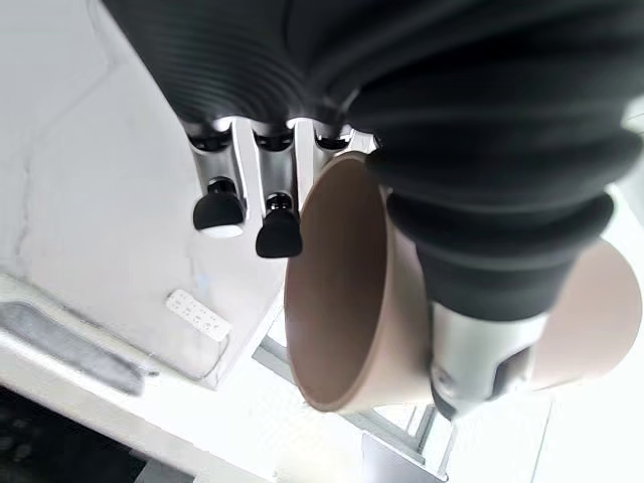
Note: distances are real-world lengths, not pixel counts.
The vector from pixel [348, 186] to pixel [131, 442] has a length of 506 millimeters.
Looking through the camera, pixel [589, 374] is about 122 millimeters away.
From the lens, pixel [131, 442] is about 442 millimeters away.
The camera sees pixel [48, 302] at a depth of 714 millimeters.
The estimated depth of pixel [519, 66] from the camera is 44 millimeters.
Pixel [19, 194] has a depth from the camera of 796 millimeters.
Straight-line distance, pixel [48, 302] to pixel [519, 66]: 945 millimeters.
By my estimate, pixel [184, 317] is 962 millimeters from the camera.
